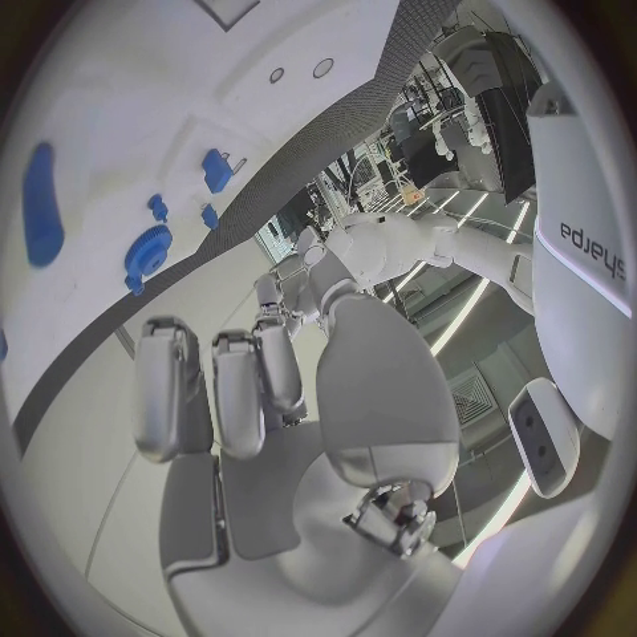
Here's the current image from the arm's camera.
The surface at (227, 293) from the surface at (166, 242), distance?
[1] 124 millimeters [2] 548 millimeters [3] 261 millimeters [4] 1152 millimeters
=> 4
The surface at (250, 250) from the surface at (211, 305), distance?
[1] 217 millimeters [2] 907 millimeters [3] 106 millimeters [4] 444 millimeters
=> 4
The surface at (212, 153) from the surface at (165, 191), distance?
[1] 51 millimeters [2] 34 millimeters [3] 77 millimeters [4] 23 millimeters
=> 1
